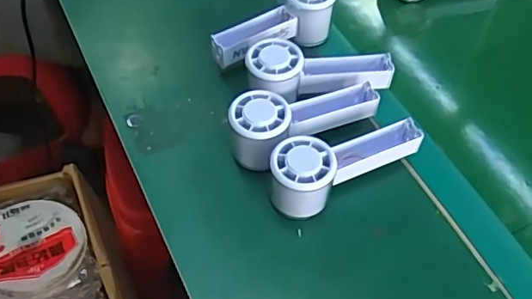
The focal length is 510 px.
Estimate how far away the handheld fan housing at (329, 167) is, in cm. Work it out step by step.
Endpoints: (272, 205), (412, 118)
True span: about 15.5 cm
Span in the image = sqrt((412 - 272)^2 + (205 - 118)^2) = 165 px
Distance = focal length * true span / span in the image = 510 * 15.5 / 165 = 47.9 cm
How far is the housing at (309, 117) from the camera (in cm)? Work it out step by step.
Endpoints: (227, 119), (377, 107)
True span: about 14.8 cm
Span in the image = sqrt((377 - 227)^2 + (119 - 107)^2) = 150 px
Distance = focal length * true span / span in the image = 510 * 14.8 / 150 = 50.3 cm
